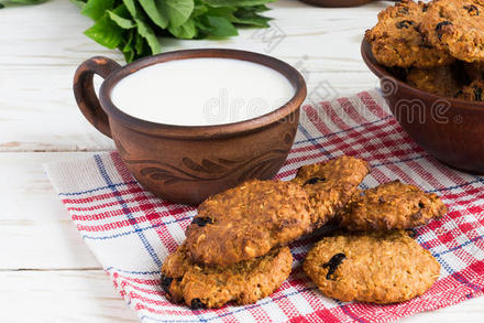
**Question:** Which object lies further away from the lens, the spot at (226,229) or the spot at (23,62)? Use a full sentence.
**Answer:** Of the spot at (226,229) and the spot at (23,62), the more distant from the viewpoint is the spot at (23,62).

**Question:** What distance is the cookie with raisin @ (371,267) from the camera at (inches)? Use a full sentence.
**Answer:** Measured from the camera, the cookie with raisin @ (371,267) is 25.8in away.

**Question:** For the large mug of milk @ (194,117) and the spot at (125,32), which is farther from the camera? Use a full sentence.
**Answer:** Of the large mug of milk @ (194,117) and the spot at (125,32), the one farther from the camera is the spot at (125,32).

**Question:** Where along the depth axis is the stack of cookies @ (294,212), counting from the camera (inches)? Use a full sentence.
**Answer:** From the lens, the stack of cookies @ (294,212) is about 26.0in away.

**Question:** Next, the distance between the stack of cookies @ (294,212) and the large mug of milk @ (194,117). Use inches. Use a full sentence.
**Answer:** The vector from the stack of cookies @ (294,212) to the large mug of milk @ (194,117) has a length of 3.7in.

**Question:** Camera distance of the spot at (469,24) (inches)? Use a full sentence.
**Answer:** The spot at (469,24) appears at a camera distance of 27.9in.

